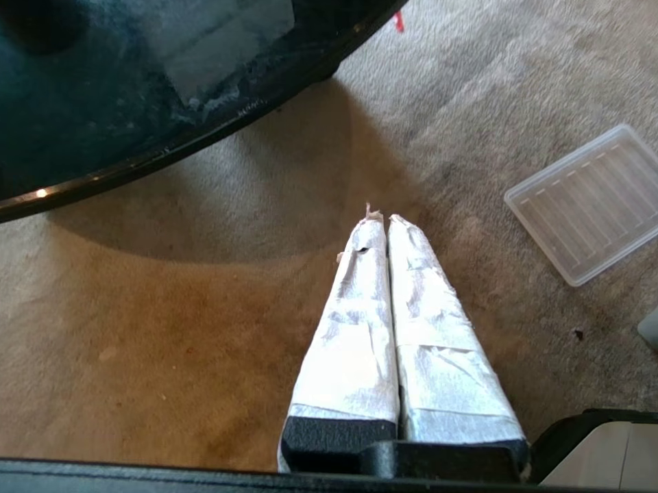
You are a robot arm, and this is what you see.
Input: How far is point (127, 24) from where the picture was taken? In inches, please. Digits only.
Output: 12.0
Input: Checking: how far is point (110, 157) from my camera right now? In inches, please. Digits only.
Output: 10.6
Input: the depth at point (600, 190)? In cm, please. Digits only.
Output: 71.4
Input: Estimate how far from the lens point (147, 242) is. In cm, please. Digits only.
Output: 71.6
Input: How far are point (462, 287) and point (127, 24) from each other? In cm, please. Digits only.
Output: 54.8
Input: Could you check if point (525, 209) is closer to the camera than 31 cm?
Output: No.
